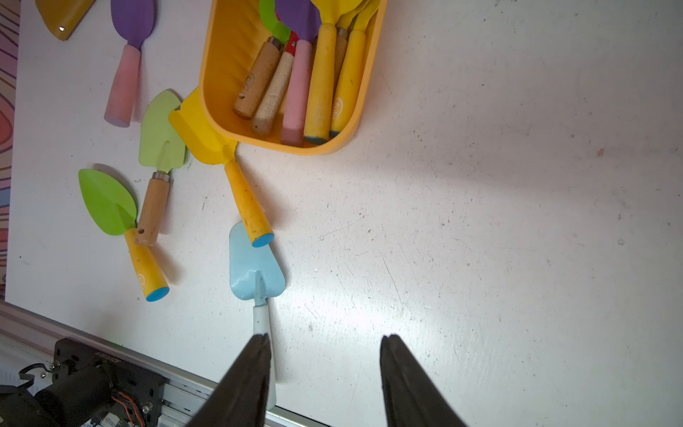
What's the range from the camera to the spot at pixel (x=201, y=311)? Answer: 32.3 centimeters.
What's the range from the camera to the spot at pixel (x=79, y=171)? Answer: 34.1 centimeters.
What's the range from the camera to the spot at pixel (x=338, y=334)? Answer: 28.0 centimeters.
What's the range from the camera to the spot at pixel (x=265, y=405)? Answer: 8.7 centimeters.
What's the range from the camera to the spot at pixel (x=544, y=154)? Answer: 23.1 centimeters.
